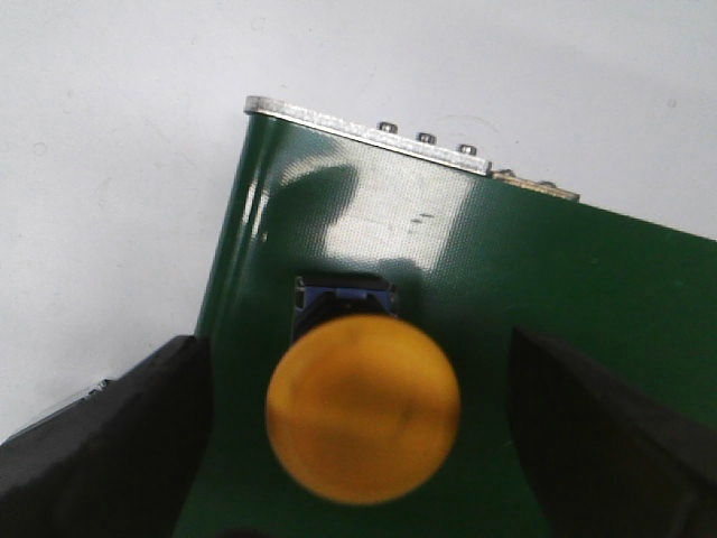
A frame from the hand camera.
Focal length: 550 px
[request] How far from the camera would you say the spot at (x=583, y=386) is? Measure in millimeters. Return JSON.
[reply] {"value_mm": 90}
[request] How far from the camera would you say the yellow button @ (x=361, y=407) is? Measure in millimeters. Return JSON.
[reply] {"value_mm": 106}
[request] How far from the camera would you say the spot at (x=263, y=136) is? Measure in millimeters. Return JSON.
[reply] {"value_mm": 172}
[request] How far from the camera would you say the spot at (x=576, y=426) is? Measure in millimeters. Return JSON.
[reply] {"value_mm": 91}
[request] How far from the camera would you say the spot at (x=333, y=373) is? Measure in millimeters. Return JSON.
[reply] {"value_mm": 106}
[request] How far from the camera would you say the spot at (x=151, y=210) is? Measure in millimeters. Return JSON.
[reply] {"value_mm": 238}
